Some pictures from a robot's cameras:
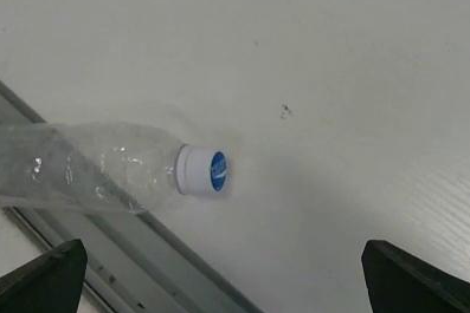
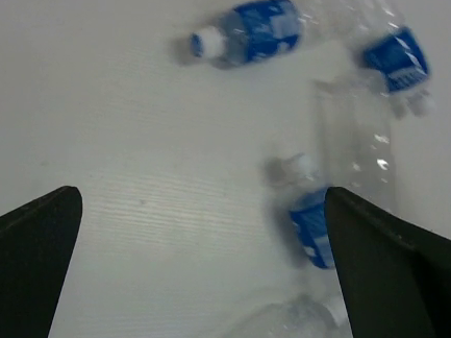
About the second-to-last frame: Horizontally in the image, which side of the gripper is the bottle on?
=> Left
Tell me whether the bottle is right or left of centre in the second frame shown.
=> Right
